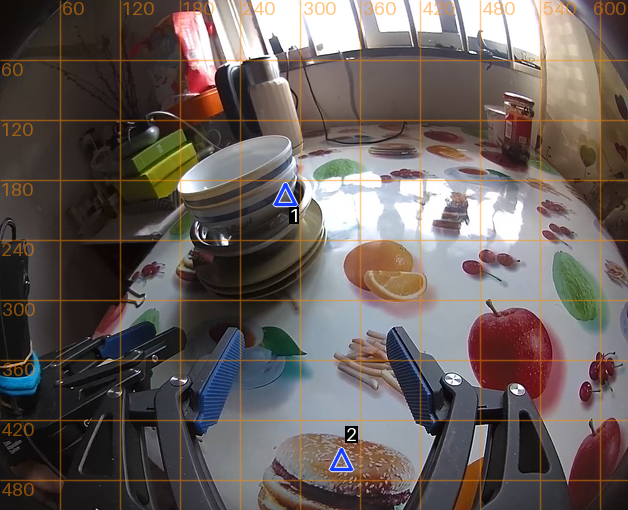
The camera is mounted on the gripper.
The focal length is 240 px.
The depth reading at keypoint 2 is 0.114 m.
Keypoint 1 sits 0.193 m from the camera.
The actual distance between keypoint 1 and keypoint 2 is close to 0.200 m.
